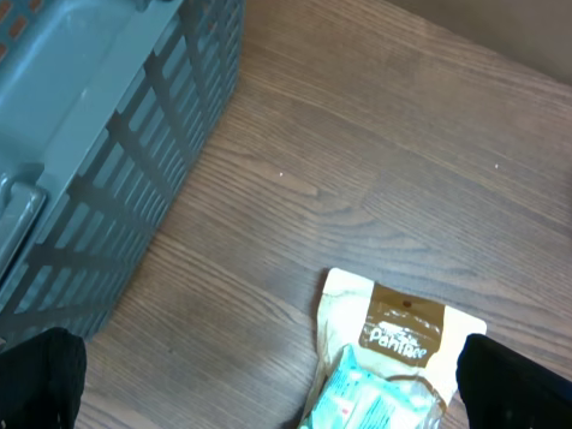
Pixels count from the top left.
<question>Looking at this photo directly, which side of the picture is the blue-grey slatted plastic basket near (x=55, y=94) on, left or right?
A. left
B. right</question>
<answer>A.</answer>
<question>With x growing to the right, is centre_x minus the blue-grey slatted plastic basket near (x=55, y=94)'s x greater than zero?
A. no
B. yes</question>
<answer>B.</answer>
